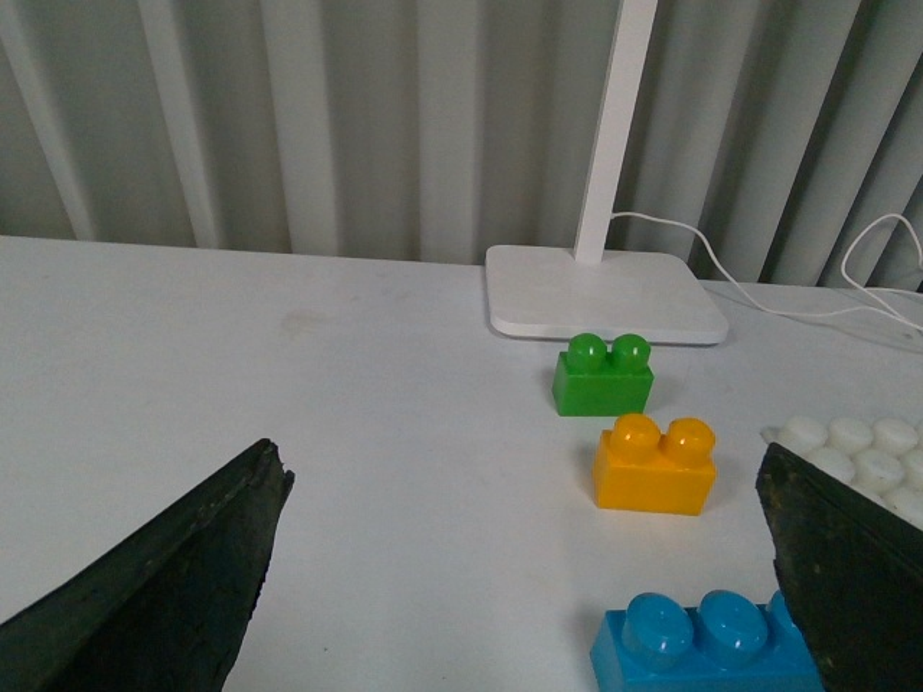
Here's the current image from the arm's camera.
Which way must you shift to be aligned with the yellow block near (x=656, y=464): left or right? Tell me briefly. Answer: Pretty sure it's right.
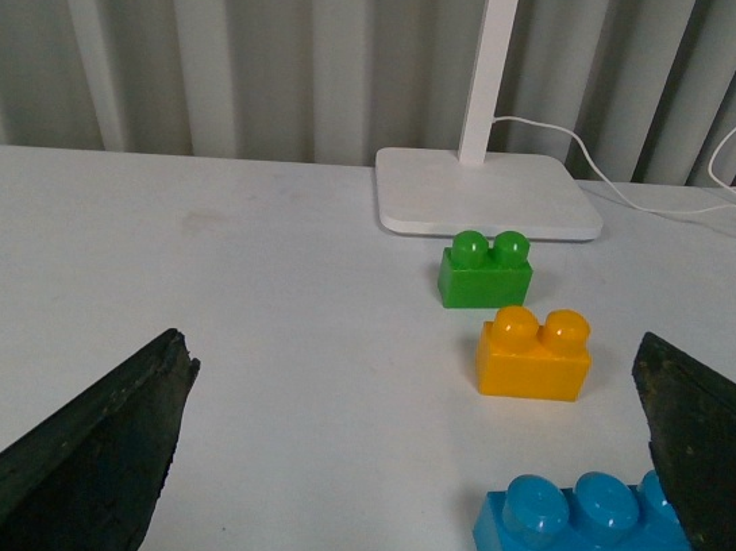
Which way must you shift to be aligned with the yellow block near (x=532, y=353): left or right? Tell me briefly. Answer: Pretty sure it's right.
